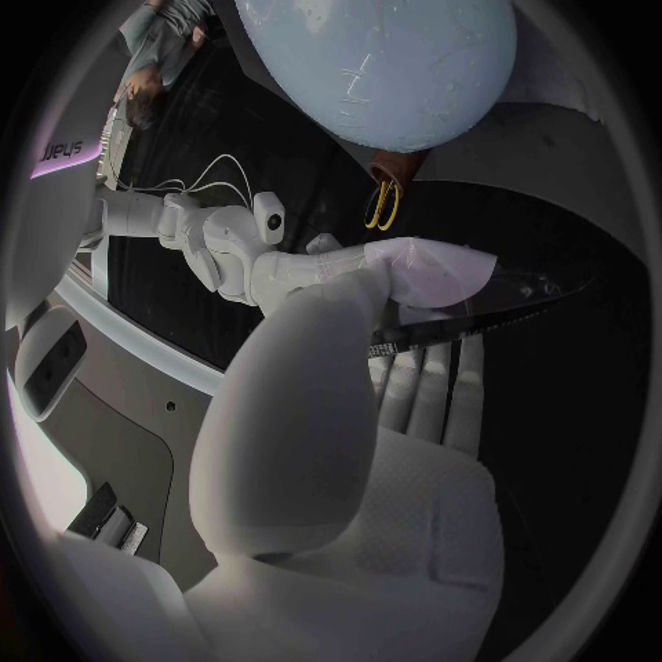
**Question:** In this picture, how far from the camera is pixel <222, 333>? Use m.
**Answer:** Depth: 1.315 m.

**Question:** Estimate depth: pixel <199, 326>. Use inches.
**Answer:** I'd estimate 48.6 in.

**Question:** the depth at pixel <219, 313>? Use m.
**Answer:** The camera is 1.232 m from pixel <219, 313>.

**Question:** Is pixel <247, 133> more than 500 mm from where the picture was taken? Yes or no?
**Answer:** Yes.

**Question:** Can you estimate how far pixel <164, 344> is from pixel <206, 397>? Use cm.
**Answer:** Close to 53.4 cm.

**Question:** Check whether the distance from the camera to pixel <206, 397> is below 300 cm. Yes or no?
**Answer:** Yes.

